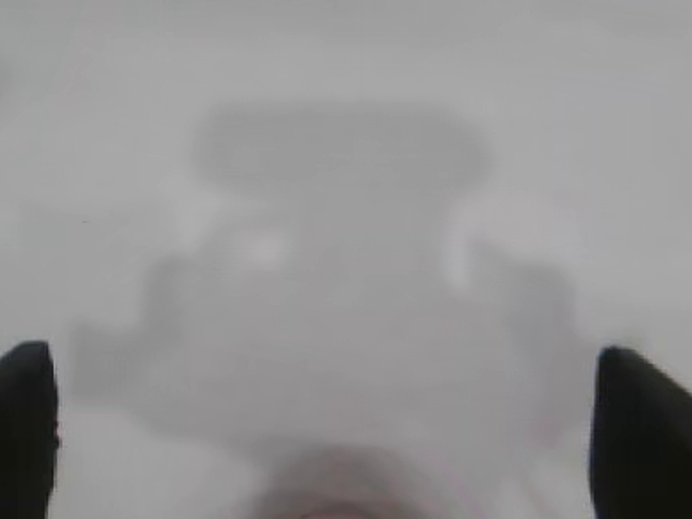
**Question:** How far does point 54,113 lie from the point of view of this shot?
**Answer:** about 27.3 centimetres

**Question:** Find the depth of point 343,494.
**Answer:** about 25.8 centimetres

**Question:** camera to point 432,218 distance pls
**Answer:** about 25.4 centimetres

